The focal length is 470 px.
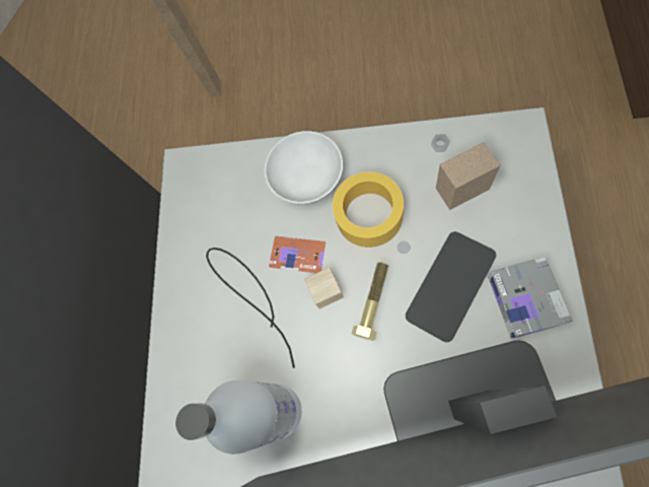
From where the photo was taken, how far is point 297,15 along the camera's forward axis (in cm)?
210.4

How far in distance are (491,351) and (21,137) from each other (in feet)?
2.361

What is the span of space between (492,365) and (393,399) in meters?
0.144

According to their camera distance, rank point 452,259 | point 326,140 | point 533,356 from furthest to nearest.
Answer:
point 326,140
point 452,259
point 533,356

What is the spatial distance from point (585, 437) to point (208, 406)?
296 mm

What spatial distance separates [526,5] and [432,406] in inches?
74.49

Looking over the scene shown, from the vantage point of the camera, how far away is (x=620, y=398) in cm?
41.6

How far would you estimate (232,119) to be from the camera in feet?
6.516

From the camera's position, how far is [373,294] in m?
0.700

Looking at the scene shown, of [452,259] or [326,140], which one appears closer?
[452,259]

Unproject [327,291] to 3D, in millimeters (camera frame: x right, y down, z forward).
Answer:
(4, 70, 691)

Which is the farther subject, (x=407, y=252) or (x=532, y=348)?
(x=407, y=252)

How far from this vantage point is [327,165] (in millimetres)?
792

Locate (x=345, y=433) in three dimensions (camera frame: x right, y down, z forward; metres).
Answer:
(0.029, 0.268, 0.668)

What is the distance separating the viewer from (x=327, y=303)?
716 mm

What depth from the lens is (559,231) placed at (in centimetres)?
71.0

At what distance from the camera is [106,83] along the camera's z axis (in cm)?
214.4

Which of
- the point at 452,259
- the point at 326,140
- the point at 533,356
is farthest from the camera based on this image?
the point at 326,140

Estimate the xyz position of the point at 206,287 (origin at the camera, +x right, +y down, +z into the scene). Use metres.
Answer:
(-0.191, 0.071, 0.765)

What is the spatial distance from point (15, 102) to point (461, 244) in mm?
666

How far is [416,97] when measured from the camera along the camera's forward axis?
1.889 m

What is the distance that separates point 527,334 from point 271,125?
59.35 inches

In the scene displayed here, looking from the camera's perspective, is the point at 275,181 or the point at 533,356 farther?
the point at 275,181
